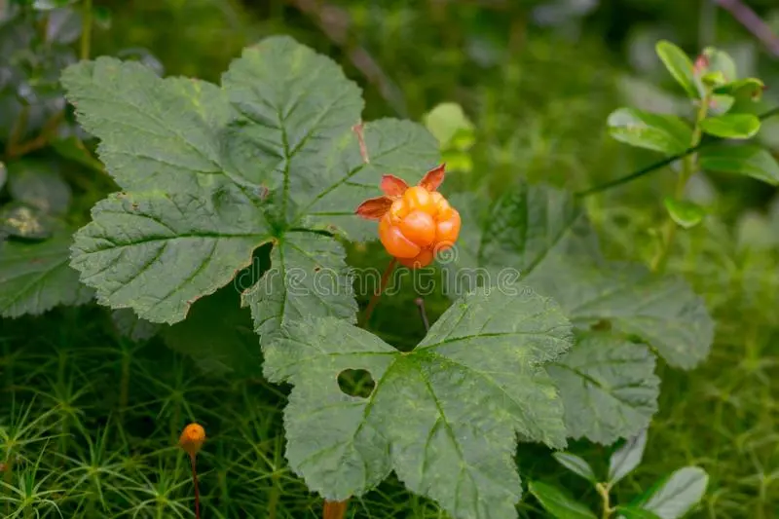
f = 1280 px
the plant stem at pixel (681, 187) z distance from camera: 314 millimeters
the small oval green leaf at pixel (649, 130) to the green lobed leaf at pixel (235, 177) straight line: 98 millimeters
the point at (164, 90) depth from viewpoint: 277 millimeters
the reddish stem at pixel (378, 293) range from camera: 266 millimeters
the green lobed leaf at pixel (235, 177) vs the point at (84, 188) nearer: The green lobed leaf at pixel (235, 177)
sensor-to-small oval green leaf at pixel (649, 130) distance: 297 millimeters
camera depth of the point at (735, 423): 312 millimeters
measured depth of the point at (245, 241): 263 millimeters
